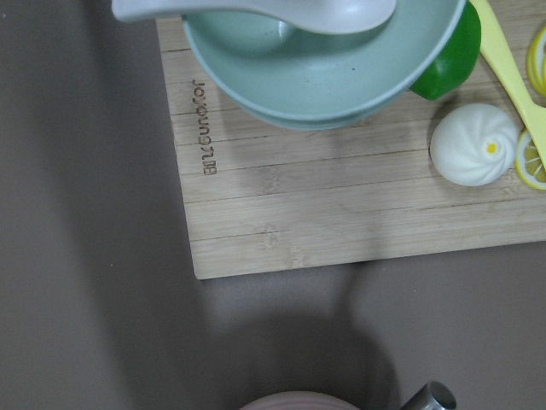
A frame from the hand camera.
1. For this image, determine the depth of the spot at (x=303, y=359). Roughly is fine.
About 35 cm.
2. Figure out the depth difference between the spot at (x=488, y=232) and the closer spot at (x=351, y=67)
Roughly is fine.
That's about 9 cm.
3. If I'm looking through this camera, how far away is the spot at (x=443, y=256)? Roughly is fine.
The spot at (x=443, y=256) sits about 34 cm away.
4. What distance is the spot at (x=385, y=239) from the camera at? Roughly is fine.
32 cm.
5. Tell me how far into the scene the spot at (x=380, y=122) sits, measured from the camera. Roughly is fine.
Somewhere near 30 cm.
6. distance the spot at (x=532, y=62) and the spot at (x=303, y=359)
Roughly is fine.
roughly 30 cm
